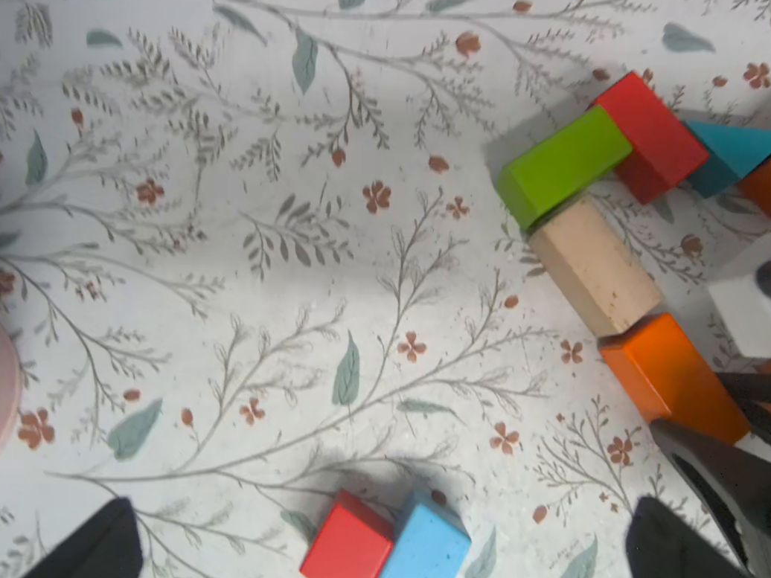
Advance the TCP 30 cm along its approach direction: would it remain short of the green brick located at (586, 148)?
no
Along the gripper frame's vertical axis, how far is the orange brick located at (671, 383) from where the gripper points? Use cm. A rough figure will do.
Shift 7 cm down.
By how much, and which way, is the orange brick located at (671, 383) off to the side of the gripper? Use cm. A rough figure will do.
Close to 13 cm right.
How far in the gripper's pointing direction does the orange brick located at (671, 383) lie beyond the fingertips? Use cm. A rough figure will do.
Something like 11 cm.
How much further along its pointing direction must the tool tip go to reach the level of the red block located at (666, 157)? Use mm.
182 mm from the fingertips.
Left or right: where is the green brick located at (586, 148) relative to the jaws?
right
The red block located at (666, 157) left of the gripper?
no
